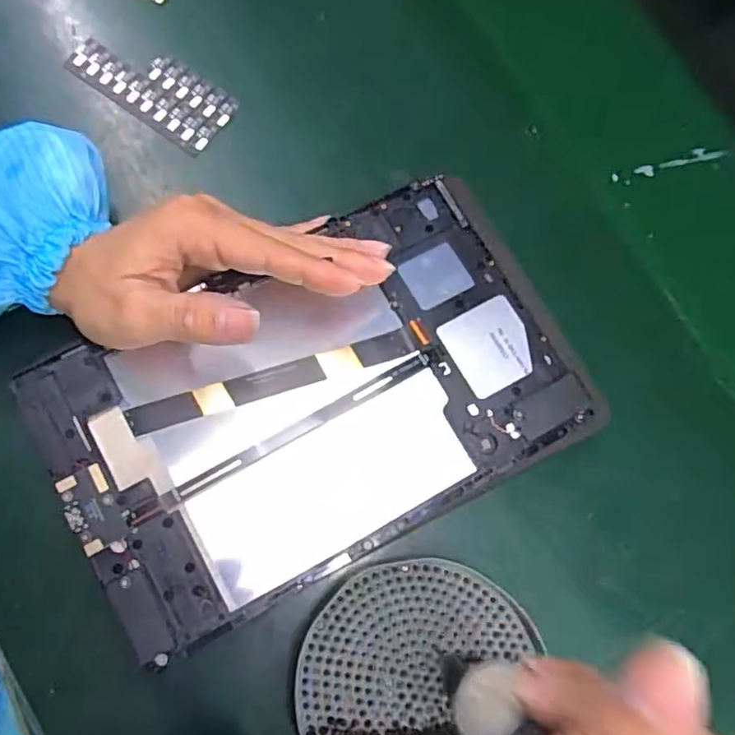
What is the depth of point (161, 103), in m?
0.356
